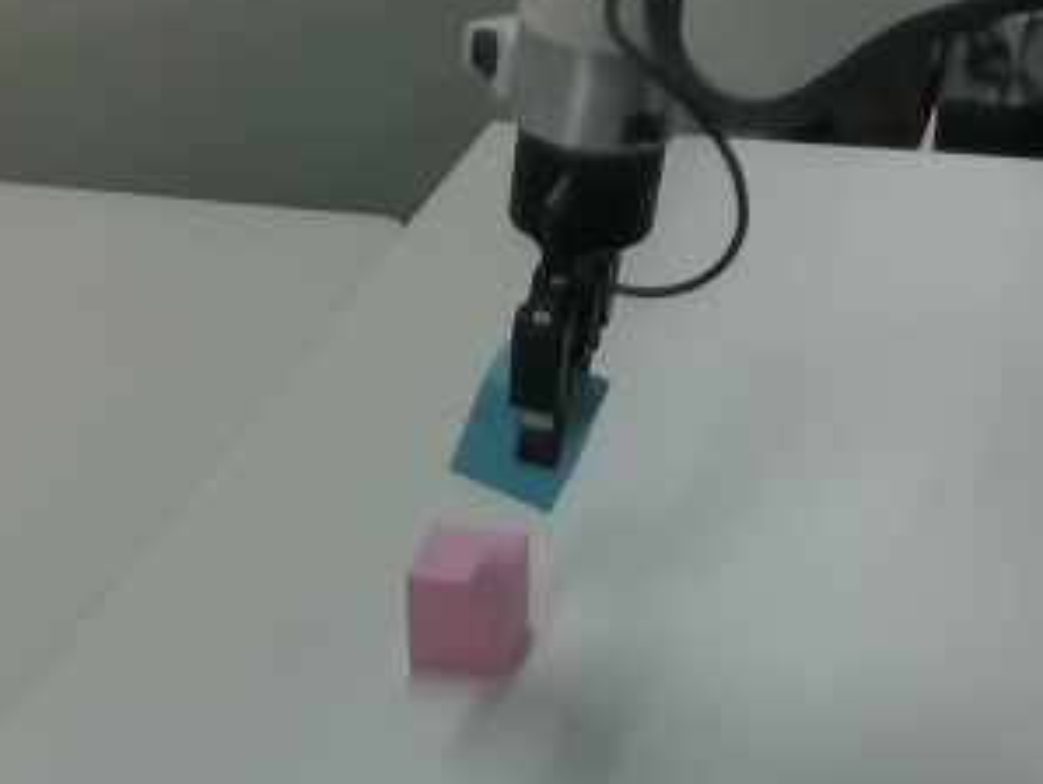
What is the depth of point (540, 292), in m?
1.077
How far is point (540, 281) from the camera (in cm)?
107.7
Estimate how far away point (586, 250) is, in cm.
106.3
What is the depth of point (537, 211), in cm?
106.3
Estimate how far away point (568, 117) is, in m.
1.019
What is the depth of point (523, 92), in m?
1.033
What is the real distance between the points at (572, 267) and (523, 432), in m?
0.102
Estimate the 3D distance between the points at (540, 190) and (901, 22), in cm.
22.7
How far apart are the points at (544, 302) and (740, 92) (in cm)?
19.2
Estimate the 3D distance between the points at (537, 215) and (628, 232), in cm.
4.6
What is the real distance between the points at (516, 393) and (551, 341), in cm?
4.2
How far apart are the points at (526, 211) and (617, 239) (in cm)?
4.8
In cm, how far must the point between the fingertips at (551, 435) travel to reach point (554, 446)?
3.6
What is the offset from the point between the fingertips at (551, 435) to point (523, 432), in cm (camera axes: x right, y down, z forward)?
-1.8, 0.2, -3.3
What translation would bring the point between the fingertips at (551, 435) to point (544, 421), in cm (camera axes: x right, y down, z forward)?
-0.8, -0.1, -4.9
